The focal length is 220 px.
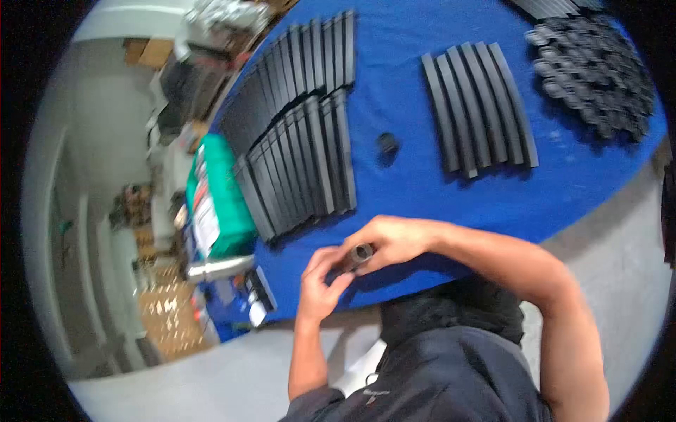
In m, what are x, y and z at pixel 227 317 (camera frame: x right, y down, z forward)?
(-0.792, 0.673, 1.109)

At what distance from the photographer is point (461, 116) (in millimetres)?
277

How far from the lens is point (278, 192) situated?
49.5cm

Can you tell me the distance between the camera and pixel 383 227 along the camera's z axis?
0.297 metres

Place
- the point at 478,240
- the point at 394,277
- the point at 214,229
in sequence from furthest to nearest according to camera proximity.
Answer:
the point at 214,229 > the point at 394,277 > the point at 478,240

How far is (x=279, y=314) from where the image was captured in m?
0.624

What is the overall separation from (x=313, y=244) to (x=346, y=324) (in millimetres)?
842

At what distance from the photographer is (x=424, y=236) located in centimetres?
27.5

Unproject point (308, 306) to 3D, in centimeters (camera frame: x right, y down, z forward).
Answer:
(-7.0, 15.6, 33.6)

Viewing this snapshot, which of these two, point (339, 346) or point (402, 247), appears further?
point (339, 346)

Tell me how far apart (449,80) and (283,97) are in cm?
36.3

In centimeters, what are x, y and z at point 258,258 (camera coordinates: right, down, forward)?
(-29.8, 14.5, 64.1)

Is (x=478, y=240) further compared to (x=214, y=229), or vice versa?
(x=214, y=229)

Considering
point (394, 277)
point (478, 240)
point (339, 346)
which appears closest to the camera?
point (478, 240)

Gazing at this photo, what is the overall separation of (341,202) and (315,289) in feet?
0.575

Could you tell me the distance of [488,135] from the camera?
10.11 inches

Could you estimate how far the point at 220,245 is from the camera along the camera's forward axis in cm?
58.4

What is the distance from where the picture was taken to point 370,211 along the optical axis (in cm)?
40.4

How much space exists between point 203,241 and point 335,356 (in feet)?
2.180

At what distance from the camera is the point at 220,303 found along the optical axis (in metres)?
1.059

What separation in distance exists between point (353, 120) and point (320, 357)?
0.476 m

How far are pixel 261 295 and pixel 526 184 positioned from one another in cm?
77.1
